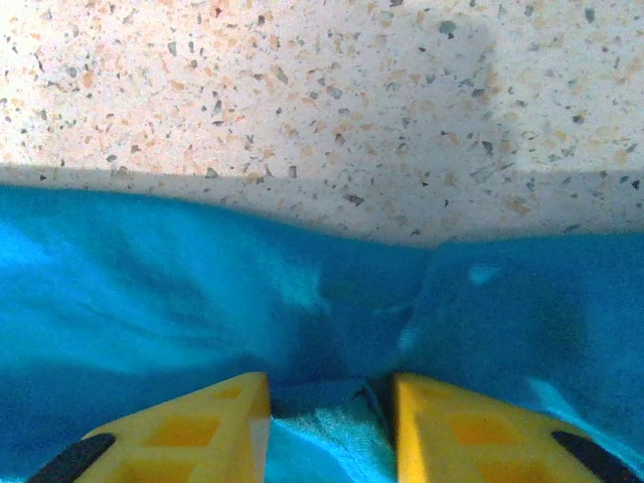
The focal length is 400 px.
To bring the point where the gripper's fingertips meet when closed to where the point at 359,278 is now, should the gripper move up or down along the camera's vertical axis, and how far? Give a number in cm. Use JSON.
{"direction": "up", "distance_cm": 2.7}

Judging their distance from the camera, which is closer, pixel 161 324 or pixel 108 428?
pixel 108 428

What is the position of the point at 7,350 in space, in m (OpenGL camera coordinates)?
(-0.095, -0.032, -0.117)

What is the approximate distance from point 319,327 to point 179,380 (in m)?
0.044

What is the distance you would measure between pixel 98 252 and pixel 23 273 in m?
0.027

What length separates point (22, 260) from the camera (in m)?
0.111

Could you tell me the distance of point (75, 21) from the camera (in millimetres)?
112

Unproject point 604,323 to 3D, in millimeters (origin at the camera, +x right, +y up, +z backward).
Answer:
(60, -17, -83)

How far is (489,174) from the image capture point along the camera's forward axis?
9.7 centimetres

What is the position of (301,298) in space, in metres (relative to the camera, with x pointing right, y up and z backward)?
(-0.005, -0.013, -0.096)

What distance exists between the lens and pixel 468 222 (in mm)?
99

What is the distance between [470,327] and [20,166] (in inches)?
5.46

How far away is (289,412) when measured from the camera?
94 millimetres

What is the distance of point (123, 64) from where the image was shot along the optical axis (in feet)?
0.365

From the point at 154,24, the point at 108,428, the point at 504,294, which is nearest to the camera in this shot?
the point at 108,428

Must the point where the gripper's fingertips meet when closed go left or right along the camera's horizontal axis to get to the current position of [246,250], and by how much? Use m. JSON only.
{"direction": "left", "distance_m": 0.021}

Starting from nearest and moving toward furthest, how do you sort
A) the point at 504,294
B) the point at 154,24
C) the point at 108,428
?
the point at 108,428 → the point at 504,294 → the point at 154,24

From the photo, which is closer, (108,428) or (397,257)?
(108,428)

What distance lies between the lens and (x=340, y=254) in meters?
0.095

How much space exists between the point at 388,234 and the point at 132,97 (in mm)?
83

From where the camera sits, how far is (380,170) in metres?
0.101

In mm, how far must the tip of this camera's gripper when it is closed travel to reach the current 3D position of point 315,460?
22

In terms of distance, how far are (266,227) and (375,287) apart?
0.031m

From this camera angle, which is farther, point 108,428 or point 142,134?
point 142,134

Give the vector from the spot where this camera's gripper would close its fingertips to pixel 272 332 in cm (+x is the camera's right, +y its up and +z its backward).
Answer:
(-1.4, 1.3, -0.5)

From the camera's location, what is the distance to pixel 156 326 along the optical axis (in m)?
0.106
